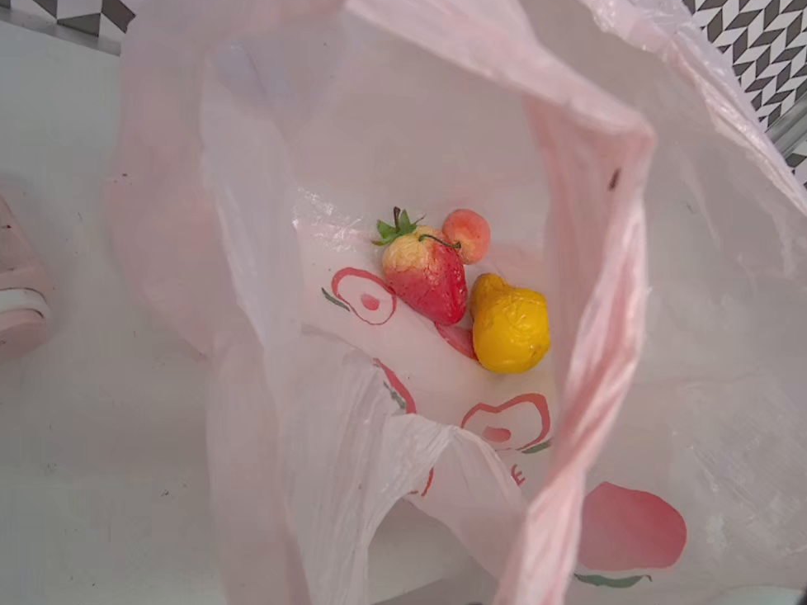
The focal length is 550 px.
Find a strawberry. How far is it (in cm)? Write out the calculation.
Location: (424, 273)
Opposite edges: (379, 237), (467, 299)
Apparent span = sqrt((467 - 379)**2 + (299 - 237)**2) = 108 px
Physical span ~ 8.1 cm
Distance = focal length * physical span / apparent span = 550 * 8.1 / 108 = 41.2 cm
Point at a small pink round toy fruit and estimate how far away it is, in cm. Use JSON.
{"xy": [468, 228], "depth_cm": 43.0}
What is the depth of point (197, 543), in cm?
26.6
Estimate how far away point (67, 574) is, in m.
0.23
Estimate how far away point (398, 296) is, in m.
0.42
